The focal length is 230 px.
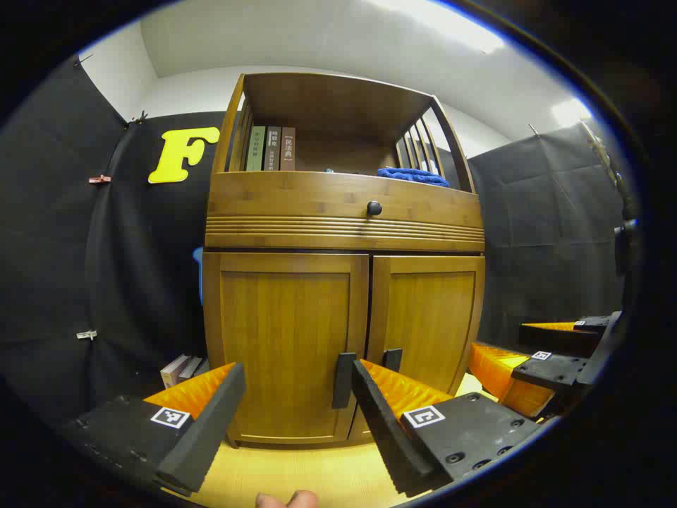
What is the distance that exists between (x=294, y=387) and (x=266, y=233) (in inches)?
12.63

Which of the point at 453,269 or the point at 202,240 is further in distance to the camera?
the point at 202,240

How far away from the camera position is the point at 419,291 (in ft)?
1.30

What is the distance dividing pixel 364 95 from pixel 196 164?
68.2 centimetres

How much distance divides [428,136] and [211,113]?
36.45 inches

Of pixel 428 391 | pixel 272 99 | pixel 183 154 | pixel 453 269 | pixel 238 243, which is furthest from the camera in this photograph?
pixel 183 154

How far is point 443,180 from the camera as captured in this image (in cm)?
47.8

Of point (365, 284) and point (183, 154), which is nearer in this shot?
point (365, 284)

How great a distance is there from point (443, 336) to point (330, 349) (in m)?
0.24

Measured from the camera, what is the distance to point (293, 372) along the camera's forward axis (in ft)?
1.13

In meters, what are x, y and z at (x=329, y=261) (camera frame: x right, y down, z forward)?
(-0.014, 0.014, 0.364)

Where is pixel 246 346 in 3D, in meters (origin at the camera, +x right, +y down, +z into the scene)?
(-0.150, 0.179, 0.329)

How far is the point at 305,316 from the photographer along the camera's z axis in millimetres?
354

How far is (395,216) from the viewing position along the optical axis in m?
0.38

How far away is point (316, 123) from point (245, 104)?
11.03 inches

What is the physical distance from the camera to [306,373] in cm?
34.9

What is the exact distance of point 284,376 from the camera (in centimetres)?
34.0

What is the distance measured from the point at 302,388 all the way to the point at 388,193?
0.43 m

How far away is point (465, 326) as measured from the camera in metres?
0.42

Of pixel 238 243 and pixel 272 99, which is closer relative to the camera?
pixel 238 243

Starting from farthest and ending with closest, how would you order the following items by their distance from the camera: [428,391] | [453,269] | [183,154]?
[183,154] → [453,269] → [428,391]

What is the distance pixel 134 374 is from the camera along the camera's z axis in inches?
20.49

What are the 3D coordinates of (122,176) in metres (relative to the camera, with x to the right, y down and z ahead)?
(-0.875, -0.392, 0.556)
